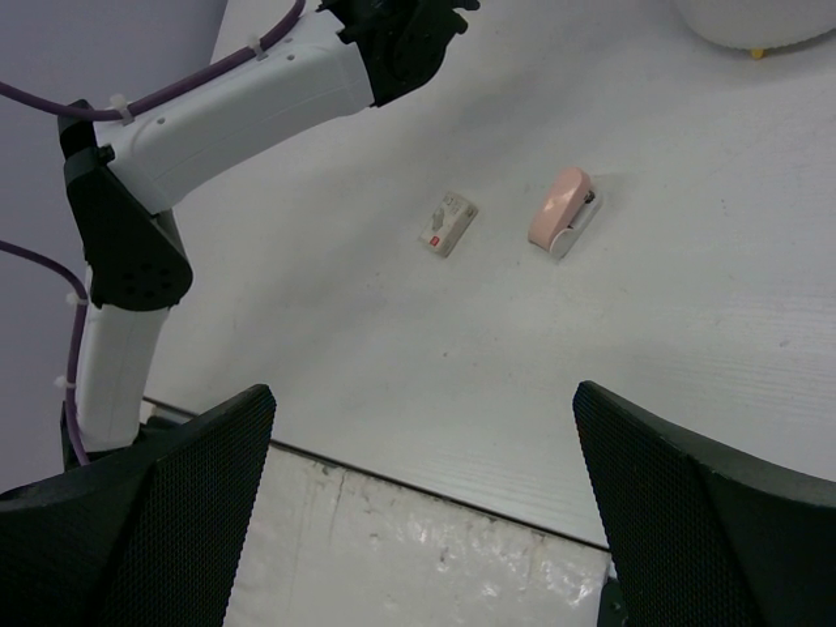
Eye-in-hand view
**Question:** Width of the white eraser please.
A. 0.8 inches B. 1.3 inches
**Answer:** B

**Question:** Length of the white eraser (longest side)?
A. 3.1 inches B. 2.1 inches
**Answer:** B

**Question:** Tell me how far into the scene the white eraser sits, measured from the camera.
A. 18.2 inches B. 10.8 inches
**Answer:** A

